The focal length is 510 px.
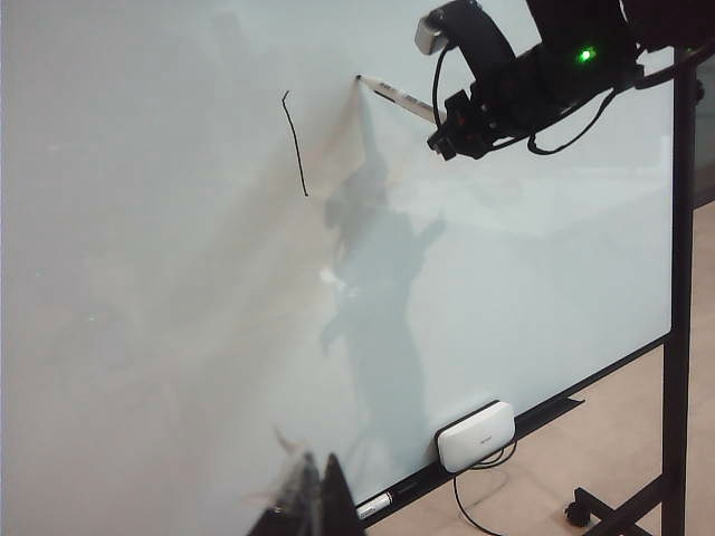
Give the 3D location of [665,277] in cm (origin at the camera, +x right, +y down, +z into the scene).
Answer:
(53.3, 1.5, 91.2)

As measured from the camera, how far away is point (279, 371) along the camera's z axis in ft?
1.923

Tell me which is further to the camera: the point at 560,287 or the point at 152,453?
the point at 560,287

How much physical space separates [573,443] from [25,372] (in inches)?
64.30

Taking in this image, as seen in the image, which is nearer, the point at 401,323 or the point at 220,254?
the point at 220,254

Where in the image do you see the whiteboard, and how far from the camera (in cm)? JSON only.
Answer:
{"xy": [168, 279], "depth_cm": 50.6}

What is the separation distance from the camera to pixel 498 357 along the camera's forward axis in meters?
0.751

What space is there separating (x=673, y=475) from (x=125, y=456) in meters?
1.075

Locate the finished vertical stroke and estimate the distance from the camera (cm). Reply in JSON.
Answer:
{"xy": [296, 146], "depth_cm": 54.0}

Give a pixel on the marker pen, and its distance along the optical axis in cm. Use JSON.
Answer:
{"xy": [397, 99], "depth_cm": 54.1}

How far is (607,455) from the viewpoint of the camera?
1.602 m

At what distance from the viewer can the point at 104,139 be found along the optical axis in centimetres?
45.4

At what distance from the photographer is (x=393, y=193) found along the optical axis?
0.608m

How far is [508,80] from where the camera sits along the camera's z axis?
0.413m

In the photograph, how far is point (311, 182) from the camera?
55.5cm

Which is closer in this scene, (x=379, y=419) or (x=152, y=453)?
(x=152, y=453)

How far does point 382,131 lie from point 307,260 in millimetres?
172

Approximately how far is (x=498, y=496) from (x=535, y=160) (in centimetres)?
117.7

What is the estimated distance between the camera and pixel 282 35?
1.666 feet

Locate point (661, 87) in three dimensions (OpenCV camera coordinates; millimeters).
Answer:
(463, -286, 800)
